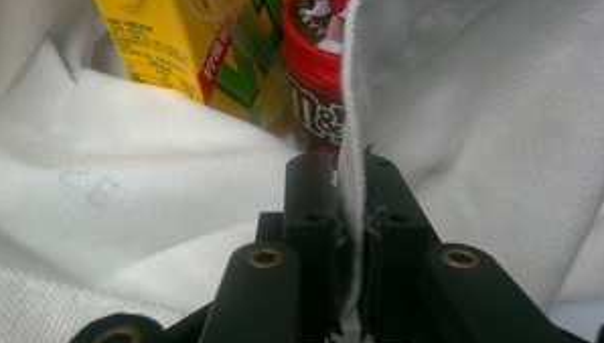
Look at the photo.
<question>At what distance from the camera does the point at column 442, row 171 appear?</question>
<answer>11.4 cm.</answer>
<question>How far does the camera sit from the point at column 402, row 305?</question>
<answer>7.7 cm.</answer>
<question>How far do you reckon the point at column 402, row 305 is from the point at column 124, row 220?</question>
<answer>9.5 cm.</answer>
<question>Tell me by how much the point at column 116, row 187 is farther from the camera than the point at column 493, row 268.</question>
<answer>6.9 cm.</answer>
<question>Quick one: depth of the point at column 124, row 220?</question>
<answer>13.7 cm.</answer>
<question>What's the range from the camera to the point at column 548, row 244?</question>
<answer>9.9 cm.</answer>
